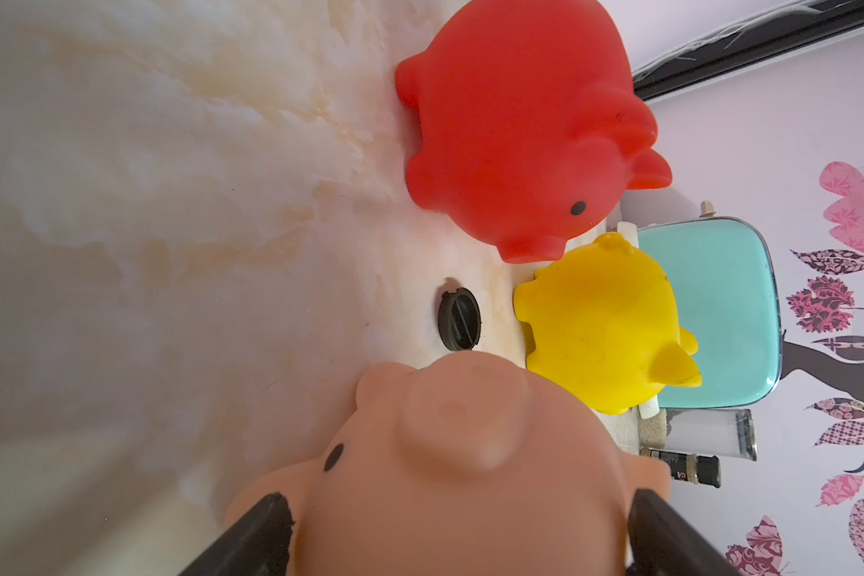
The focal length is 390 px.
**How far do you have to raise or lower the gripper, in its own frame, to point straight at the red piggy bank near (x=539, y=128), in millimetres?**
74 millimetres up.

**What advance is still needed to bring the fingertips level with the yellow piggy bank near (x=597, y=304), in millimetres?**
About 162 millimetres.

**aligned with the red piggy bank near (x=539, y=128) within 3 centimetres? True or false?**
False.

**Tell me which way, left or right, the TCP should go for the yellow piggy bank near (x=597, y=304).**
Right.

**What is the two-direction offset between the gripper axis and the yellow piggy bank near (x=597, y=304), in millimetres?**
95 millimetres to the right and 31 millimetres down.

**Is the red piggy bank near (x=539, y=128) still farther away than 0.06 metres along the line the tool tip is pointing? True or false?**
True.

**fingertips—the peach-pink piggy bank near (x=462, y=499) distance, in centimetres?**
About 1.7 centimetres.

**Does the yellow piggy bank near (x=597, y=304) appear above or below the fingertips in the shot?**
Above.

